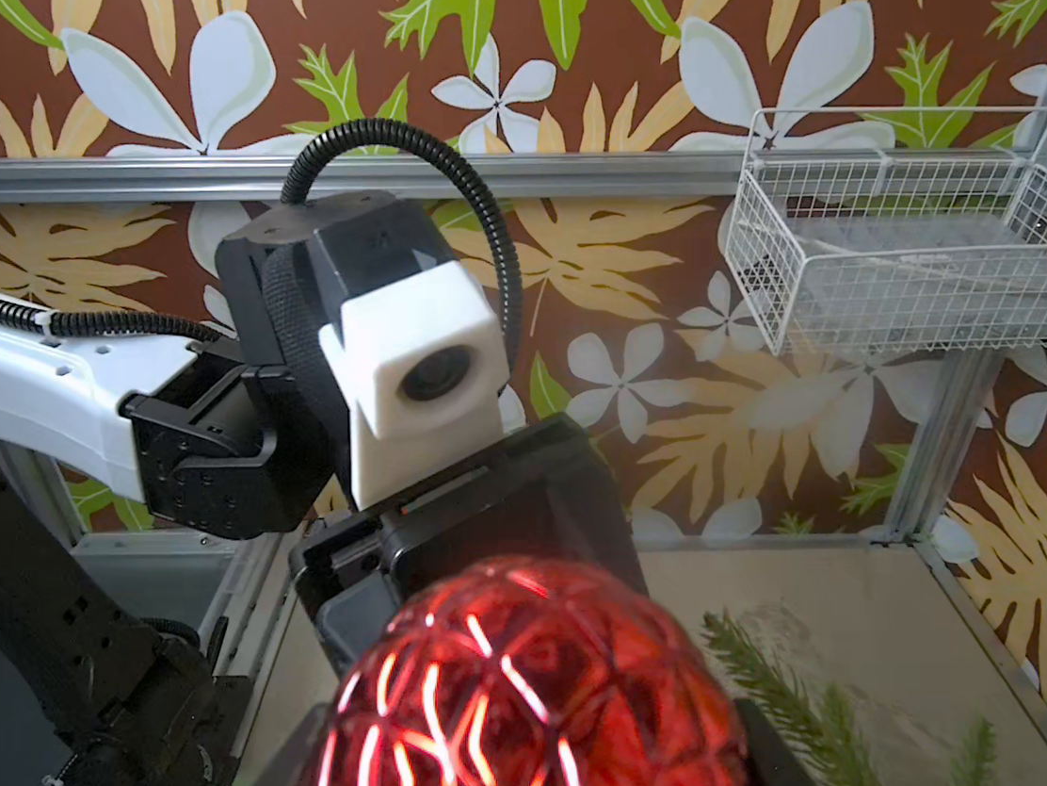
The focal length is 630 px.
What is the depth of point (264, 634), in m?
0.651
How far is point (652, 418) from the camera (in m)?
0.722
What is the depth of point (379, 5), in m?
0.503
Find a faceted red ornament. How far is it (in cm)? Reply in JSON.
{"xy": [531, 772], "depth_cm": 6.3}
